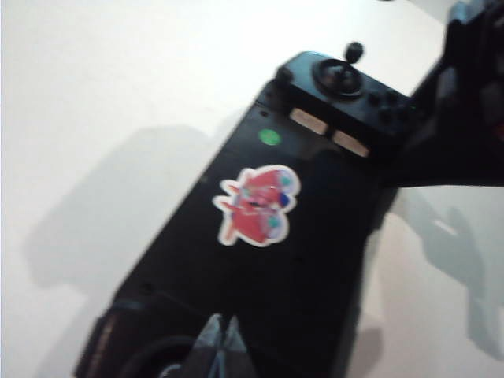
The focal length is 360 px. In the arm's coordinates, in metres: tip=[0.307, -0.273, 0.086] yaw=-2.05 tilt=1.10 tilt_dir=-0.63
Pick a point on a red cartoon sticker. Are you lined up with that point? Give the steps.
Red cartoon sticker: pixel (263, 192)
Spot straight below the gripper: (192, 361)
Offset right in the image ~ 0.019 m
Offset up in the image ~ 0.065 m
Image right, in the arm's axes = (cos(yaw), sin(yaw)) = (cos(-2.05), sin(-2.05)) = (-0.461, -0.887)
Image up, in the arm's axes = (-sin(yaw), cos(yaw)) = (0.887, -0.461)
Move = offset right * image right + offset up * image up = 0.019 * (-0.461, -0.887) + 0.065 * (0.887, -0.461) = (0.049, -0.047) m
Goal = tip + move = (0.307, -0.273) + (0.049, -0.047) = (0.356, -0.320) m
Length of the move = sqrt(0.049**2 + (-0.047)**2) = 0.068 m
Lined up (within 0.02 m)? 0.068 >= 0.02, so no
